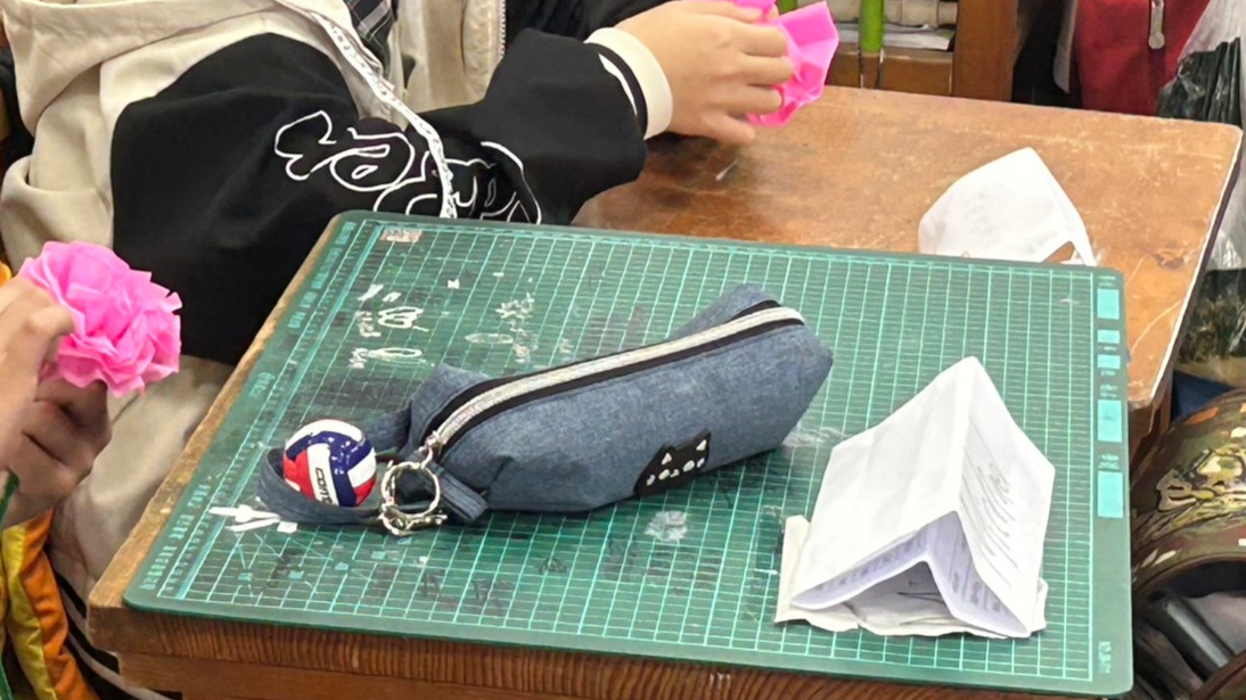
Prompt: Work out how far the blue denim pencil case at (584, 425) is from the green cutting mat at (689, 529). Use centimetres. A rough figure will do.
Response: 7 centimetres

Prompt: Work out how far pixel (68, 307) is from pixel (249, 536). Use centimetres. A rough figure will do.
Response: 14 centimetres

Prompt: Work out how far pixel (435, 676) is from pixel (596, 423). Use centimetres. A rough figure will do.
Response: 15 centimetres

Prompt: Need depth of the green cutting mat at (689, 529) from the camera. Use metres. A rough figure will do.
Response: 2.00 metres

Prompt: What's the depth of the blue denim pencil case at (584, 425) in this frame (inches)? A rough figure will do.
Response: 78 inches

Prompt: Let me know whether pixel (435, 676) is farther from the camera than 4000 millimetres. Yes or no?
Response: no

